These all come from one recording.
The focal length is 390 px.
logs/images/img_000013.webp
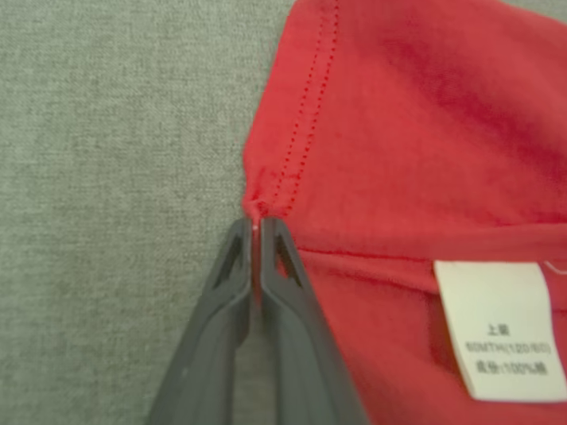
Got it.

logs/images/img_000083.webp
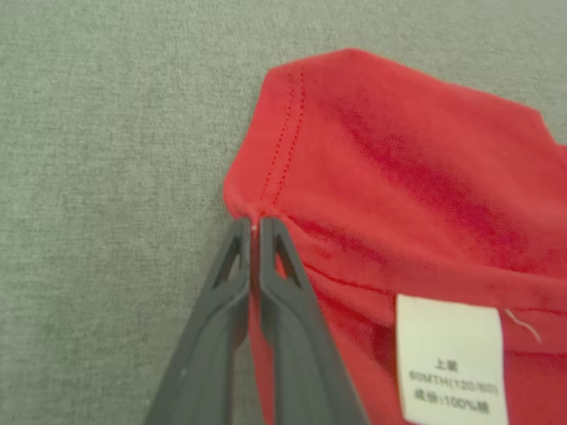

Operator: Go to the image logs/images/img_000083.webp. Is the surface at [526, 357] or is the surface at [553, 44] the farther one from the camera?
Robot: surface at [553, 44]
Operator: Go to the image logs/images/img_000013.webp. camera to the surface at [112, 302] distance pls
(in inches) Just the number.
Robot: 3.4
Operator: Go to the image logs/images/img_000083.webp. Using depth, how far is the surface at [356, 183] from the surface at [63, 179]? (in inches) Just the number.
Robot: 3.7
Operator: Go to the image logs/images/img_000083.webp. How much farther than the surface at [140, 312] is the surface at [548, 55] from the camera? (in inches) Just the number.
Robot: 3.9
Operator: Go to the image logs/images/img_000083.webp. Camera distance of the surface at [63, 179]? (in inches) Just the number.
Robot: 4.6
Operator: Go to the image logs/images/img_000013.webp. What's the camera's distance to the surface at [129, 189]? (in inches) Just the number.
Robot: 3.8
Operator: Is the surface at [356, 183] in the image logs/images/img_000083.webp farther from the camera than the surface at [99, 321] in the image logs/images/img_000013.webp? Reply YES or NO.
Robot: YES
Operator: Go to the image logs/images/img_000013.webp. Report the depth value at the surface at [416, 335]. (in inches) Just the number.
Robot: 3.9
